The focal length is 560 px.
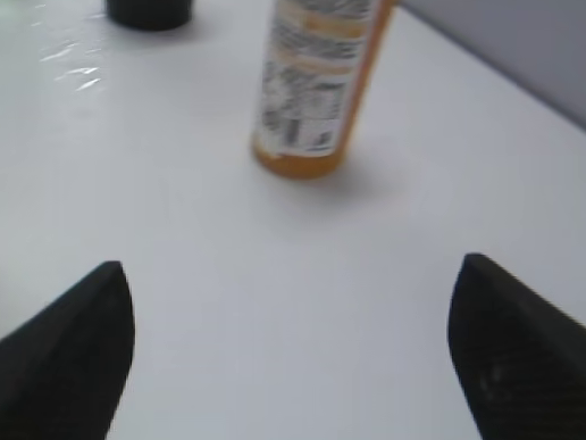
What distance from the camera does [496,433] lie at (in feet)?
0.34

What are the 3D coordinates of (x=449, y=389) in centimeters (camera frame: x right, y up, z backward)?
(5.7, -6.1, -20.7)

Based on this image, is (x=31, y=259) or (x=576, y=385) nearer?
(x=576, y=385)

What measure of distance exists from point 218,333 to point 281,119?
0.340ft

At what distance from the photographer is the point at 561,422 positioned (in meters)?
0.08

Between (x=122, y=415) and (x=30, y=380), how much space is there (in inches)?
4.69

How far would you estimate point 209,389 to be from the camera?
197 millimetres

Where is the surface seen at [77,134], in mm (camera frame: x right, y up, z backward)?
(-108, 43, -281)

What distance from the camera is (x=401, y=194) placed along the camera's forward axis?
0.28m

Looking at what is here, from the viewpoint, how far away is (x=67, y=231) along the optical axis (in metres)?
0.24

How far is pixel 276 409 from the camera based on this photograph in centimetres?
19.4

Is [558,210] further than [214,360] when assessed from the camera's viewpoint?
Yes

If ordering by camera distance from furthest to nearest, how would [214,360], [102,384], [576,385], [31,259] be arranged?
[31,259]
[214,360]
[102,384]
[576,385]

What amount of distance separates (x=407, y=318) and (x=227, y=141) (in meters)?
0.13

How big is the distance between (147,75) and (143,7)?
2.30 inches

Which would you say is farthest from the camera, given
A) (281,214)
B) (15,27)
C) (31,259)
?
(15,27)

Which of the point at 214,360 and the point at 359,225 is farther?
the point at 359,225

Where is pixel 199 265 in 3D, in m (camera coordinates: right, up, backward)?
(-0.039, -0.019, -0.232)

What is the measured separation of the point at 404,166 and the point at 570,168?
0.315ft

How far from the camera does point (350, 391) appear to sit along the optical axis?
202mm

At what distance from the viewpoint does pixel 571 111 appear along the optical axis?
35.5cm

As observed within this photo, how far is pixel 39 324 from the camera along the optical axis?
0.09 meters

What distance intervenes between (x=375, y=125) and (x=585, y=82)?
14.1cm
